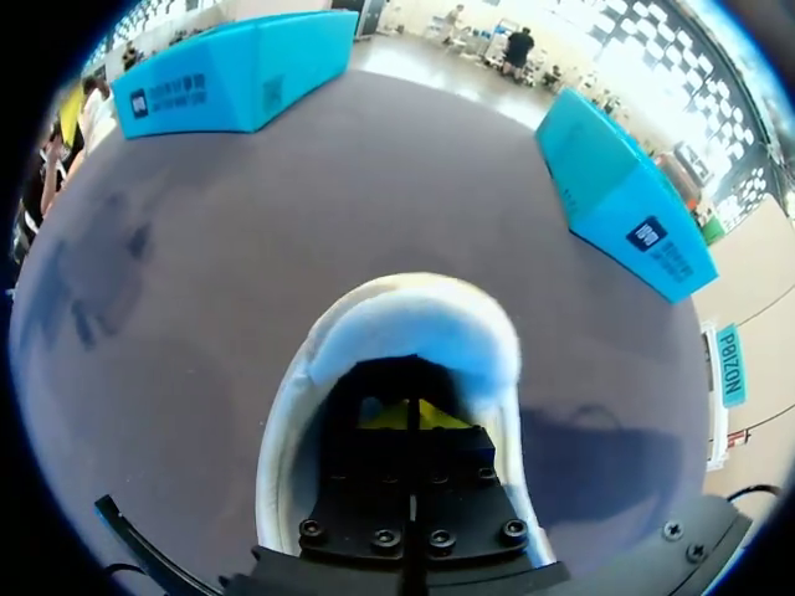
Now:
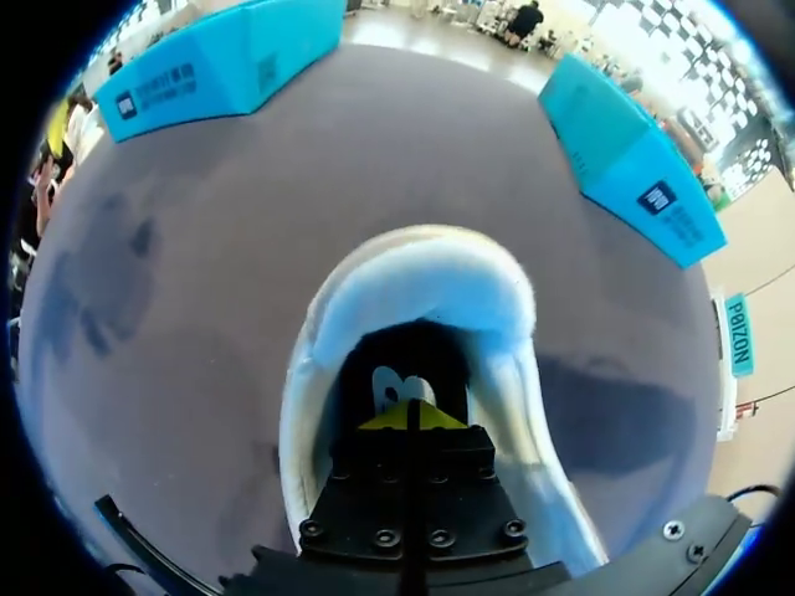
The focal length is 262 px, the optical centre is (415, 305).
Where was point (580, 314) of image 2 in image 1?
[562, 351]
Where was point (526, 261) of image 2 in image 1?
[510, 299]
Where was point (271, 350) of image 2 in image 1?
[252, 368]
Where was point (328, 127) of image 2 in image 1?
[326, 153]
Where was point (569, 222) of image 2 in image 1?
[556, 259]
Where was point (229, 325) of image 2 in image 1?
[214, 339]
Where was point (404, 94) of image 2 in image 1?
[403, 126]
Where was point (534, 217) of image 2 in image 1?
[521, 254]
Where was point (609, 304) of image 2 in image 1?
[593, 341]
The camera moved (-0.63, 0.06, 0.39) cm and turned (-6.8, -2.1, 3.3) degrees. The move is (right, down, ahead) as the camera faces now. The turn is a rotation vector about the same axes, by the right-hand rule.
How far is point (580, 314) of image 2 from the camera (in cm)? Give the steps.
Match in image 1: (562, 351)
Lens distortion: too large to triangulate
Depth by eye: about 20.0 cm
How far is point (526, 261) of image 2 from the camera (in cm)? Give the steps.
Match in image 1: (510, 299)
Lens distortion: too large to triangulate
Depth by eye: about 20.1 cm
